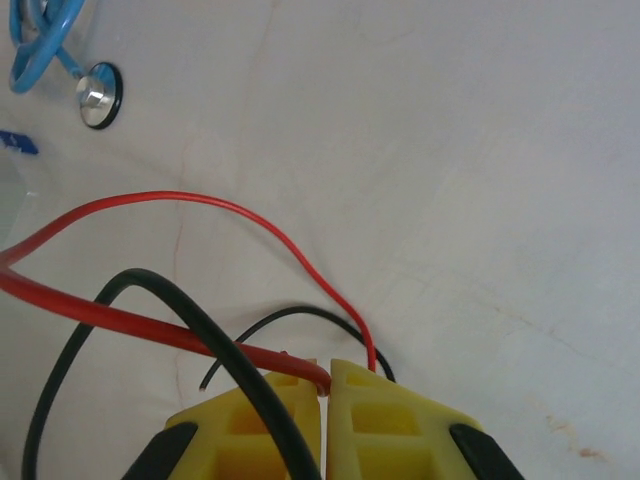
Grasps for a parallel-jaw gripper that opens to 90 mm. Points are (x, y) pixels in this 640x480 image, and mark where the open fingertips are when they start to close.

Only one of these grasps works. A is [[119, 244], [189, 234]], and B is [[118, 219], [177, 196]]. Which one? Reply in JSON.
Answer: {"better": "B", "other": "misses"}

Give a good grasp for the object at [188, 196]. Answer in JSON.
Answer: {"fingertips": [[134, 210], [241, 187]]}

